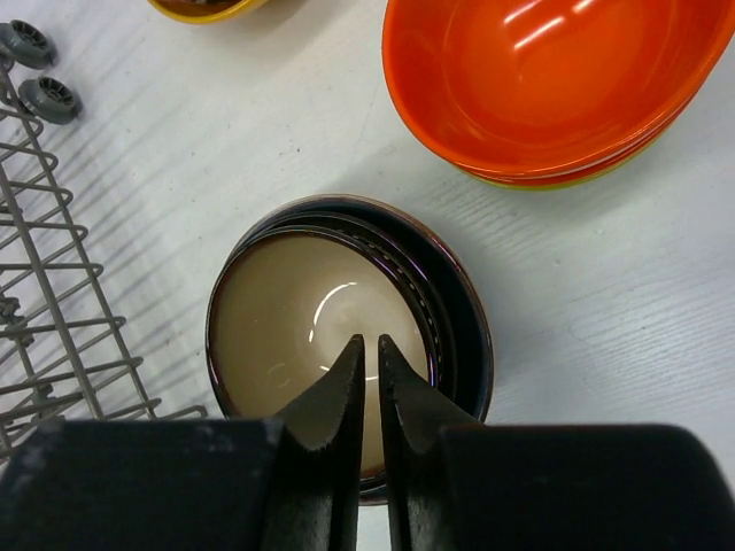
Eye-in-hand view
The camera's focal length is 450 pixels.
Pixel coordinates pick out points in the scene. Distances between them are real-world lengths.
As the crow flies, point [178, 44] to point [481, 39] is 22.8 centimeters.
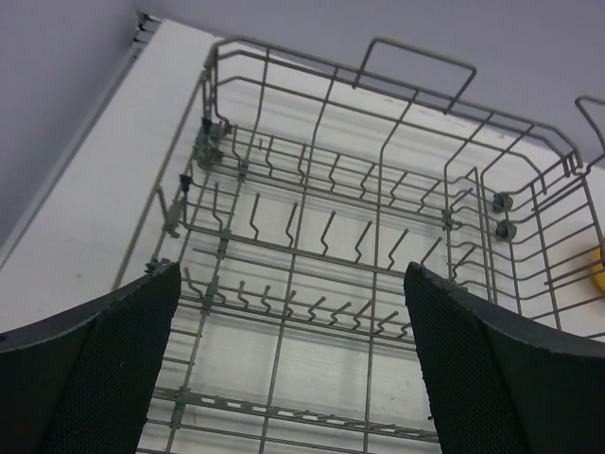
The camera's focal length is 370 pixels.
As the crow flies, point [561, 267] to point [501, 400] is 63.9 centimeters.
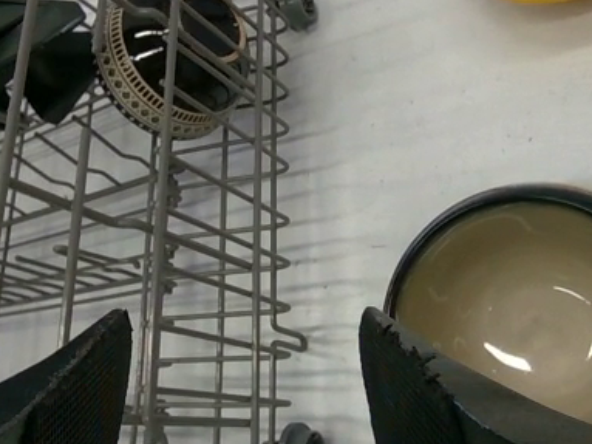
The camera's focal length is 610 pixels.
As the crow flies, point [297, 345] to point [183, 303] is 11.2 centimeters.
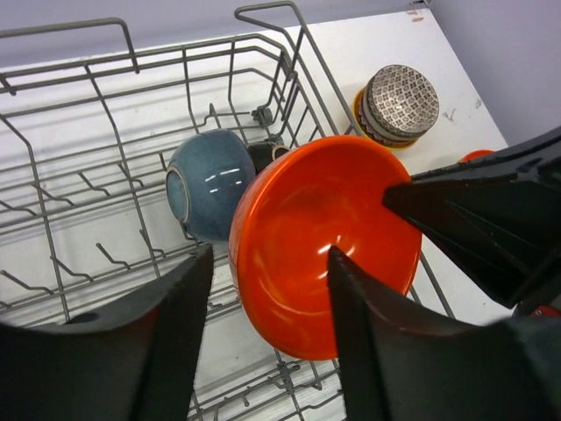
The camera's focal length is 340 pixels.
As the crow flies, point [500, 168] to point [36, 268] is 49.8 centimeters.
